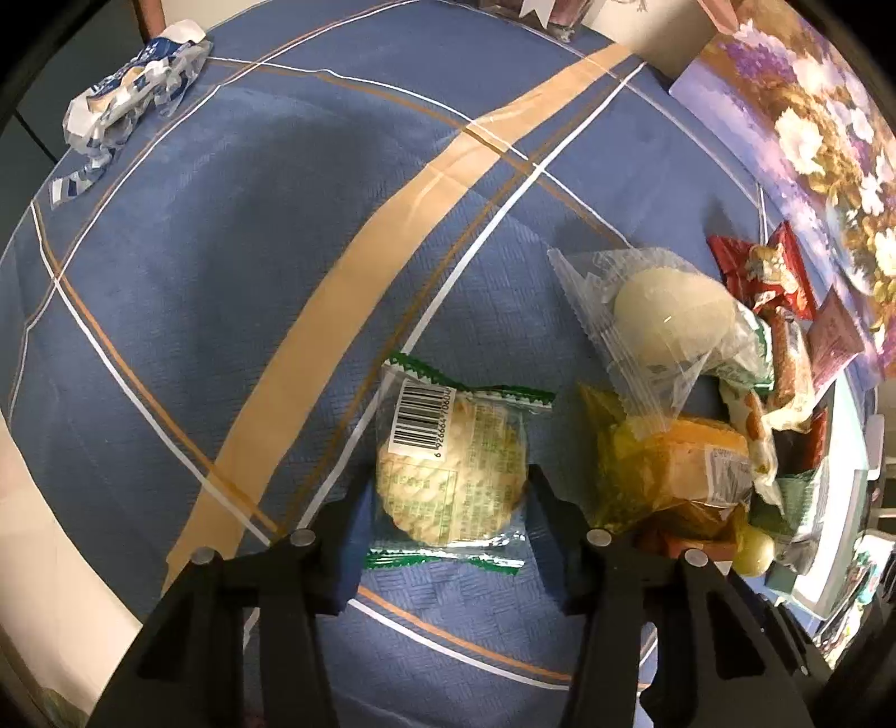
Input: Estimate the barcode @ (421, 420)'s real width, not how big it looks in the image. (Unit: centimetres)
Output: About 1.8 cm.
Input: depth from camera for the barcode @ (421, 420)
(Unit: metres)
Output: I'd estimate 0.109 m.
